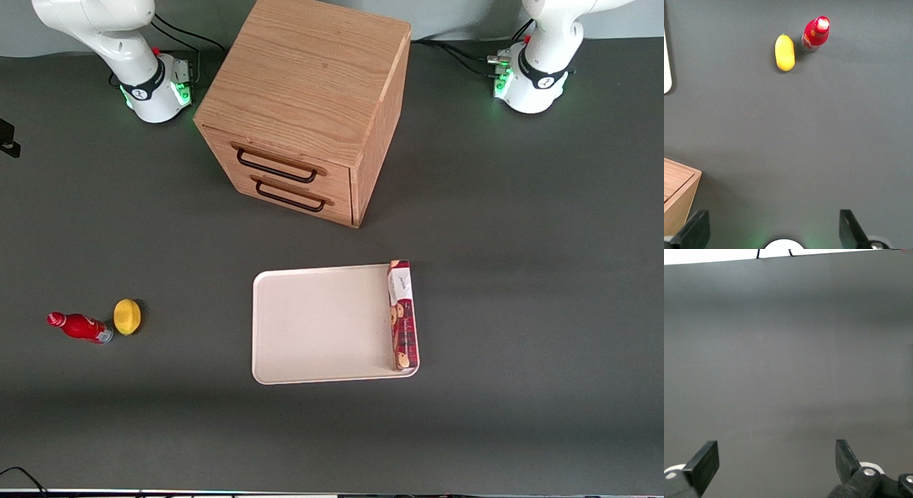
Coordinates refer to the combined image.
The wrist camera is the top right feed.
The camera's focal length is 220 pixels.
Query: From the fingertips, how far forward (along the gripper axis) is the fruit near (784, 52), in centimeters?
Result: 38.7 centimeters.
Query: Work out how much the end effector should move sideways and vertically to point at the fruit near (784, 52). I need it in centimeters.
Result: 0.4 centimeters to the right / 20.5 centimeters up.
